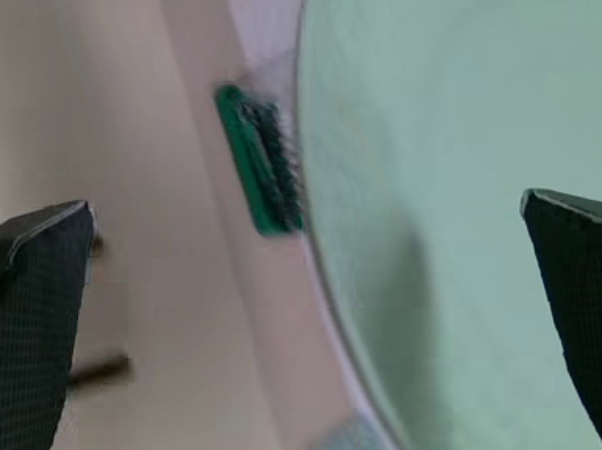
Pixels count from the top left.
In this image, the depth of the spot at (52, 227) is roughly 3.2 inches.
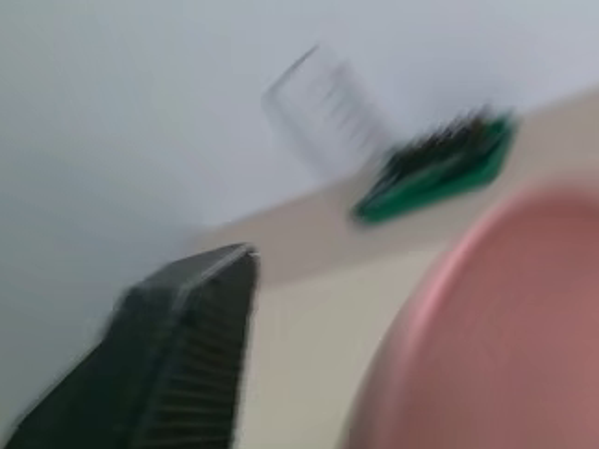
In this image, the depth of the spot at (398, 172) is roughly 28.5 inches.
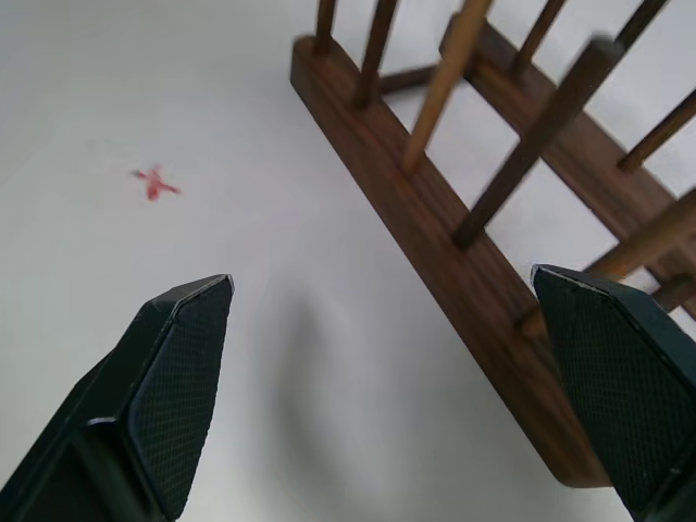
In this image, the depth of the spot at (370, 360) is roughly 5.8 inches.
